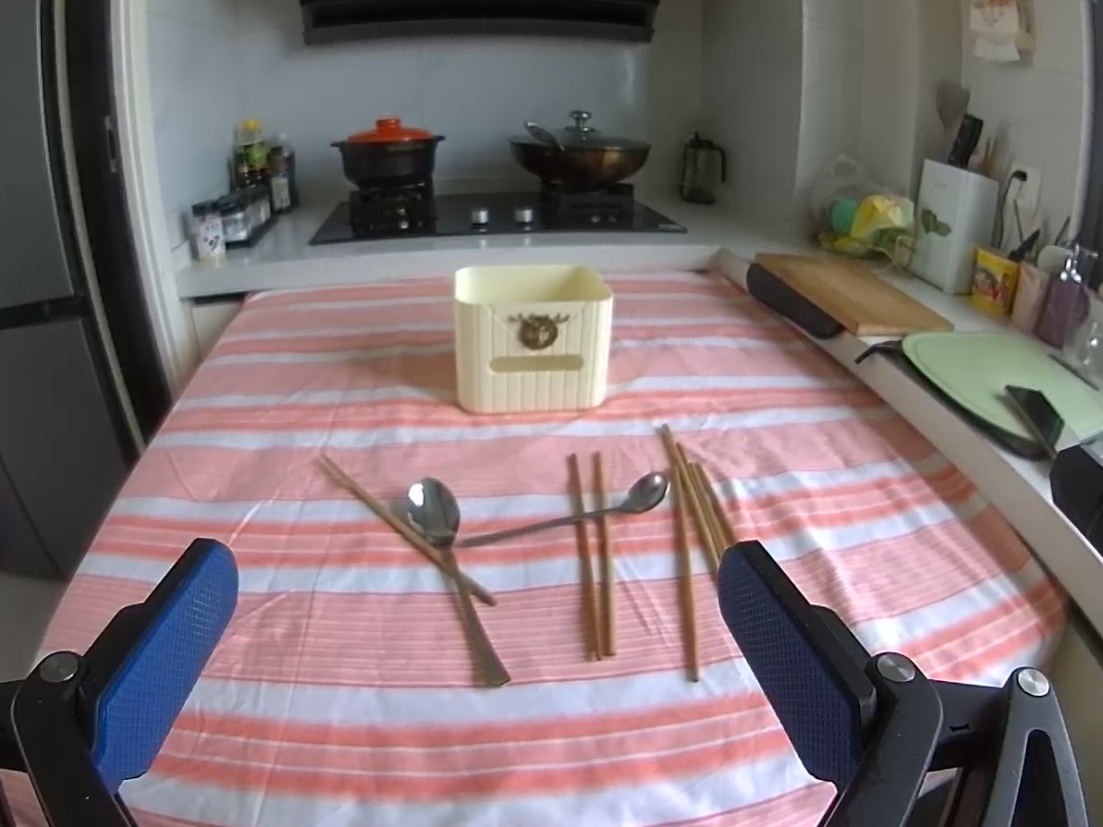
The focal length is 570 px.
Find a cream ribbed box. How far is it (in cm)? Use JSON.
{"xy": [529, 326], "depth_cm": 56.2}
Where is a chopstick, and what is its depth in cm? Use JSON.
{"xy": [375, 505], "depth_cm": 47.6}
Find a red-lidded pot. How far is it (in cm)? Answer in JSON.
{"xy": [390, 155], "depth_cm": 111.4}
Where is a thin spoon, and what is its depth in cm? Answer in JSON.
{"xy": [647, 489], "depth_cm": 45.7}
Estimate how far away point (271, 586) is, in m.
0.395
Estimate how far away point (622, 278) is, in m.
0.981
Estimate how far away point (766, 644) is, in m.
0.086
